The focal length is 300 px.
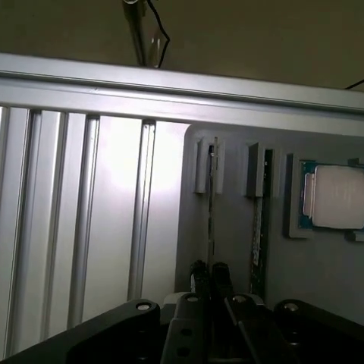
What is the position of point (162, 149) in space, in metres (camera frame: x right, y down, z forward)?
(-0.014, -0.023, 0.212)

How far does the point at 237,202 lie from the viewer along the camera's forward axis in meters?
0.208

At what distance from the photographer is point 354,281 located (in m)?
0.210

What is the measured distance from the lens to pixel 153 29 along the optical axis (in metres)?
1.042

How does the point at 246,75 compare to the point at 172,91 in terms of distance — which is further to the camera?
the point at 246,75

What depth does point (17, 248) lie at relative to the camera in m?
0.203

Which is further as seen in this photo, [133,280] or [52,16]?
[52,16]

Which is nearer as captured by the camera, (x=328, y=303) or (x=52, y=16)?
(x=328, y=303)

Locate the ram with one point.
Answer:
[212, 206]

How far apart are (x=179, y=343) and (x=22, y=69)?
207 millimetres

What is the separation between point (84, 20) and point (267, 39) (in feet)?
2.168

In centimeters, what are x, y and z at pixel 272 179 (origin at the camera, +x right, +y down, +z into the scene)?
(5.6, -0.1, 18.6)

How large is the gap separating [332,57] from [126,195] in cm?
117.4

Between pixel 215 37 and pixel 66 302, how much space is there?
1078mm

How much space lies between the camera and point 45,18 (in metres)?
1.042

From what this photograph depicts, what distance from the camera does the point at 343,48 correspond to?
43.60 inches

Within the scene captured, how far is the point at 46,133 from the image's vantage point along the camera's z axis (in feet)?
0.681

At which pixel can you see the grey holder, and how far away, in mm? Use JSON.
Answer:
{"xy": [230, 227], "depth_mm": 206}

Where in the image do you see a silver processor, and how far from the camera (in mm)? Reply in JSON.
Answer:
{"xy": [338, 195], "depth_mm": 198}

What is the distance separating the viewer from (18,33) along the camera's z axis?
1.035 metres
